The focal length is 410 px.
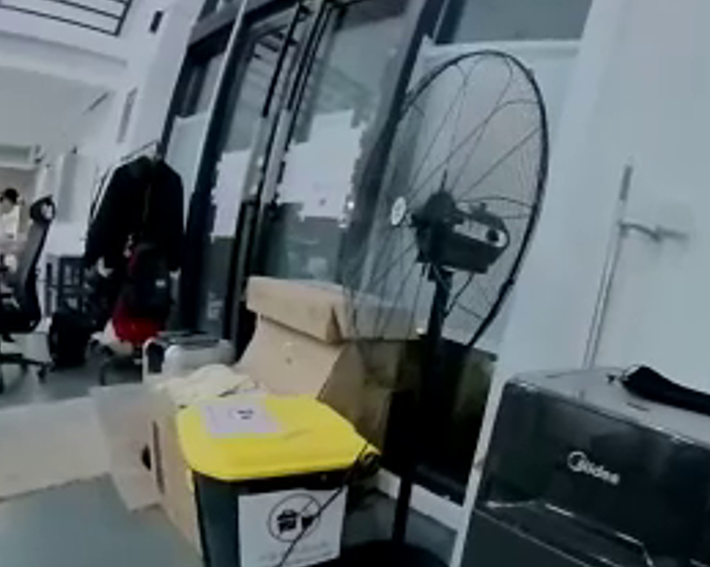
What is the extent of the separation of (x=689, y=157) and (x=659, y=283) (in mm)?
345

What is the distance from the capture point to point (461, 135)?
1773 millimetres

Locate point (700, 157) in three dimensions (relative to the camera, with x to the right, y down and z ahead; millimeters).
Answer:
(799, -396, 849)

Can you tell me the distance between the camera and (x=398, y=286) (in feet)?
5.01

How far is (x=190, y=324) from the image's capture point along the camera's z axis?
3229 mm

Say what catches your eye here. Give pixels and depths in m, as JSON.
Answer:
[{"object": "machine", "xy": [626, 486], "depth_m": 0.243}]

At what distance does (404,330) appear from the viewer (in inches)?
60.48

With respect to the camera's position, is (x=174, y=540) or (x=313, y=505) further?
(x=174, y=540)

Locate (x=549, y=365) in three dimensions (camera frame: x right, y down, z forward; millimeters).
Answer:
(510, 199, 1021)

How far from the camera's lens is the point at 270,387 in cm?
153.9

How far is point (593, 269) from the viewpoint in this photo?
98.6 centimetres

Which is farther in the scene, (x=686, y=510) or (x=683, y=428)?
(x=683, y=428)

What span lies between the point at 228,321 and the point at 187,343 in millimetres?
1095

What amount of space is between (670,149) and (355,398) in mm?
1222

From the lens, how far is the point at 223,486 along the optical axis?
767 mm

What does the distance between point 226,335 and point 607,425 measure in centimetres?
267.1

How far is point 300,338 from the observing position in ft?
4.99

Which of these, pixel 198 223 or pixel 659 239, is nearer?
pixel 659 239
